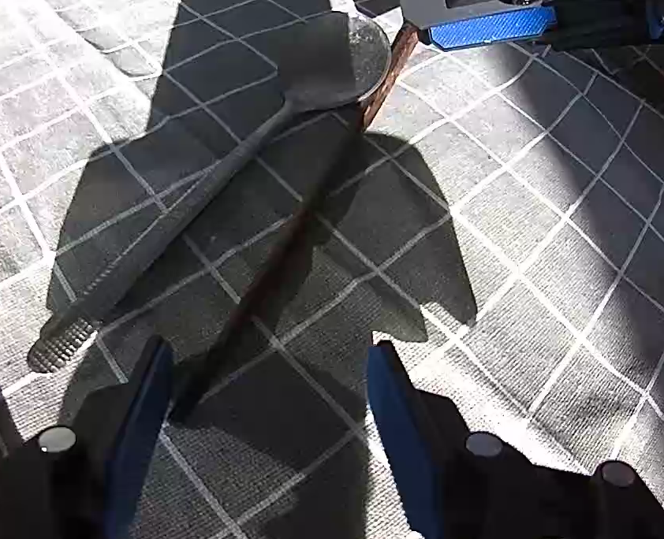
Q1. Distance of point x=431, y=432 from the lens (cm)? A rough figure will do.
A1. 9 cm

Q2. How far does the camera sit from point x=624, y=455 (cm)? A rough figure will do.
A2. 13 cm

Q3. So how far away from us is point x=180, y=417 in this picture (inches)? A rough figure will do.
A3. 5 in

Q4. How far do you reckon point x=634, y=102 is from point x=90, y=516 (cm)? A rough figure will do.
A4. 30 cm

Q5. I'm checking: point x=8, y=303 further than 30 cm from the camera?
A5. no

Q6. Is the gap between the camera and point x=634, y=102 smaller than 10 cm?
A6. no

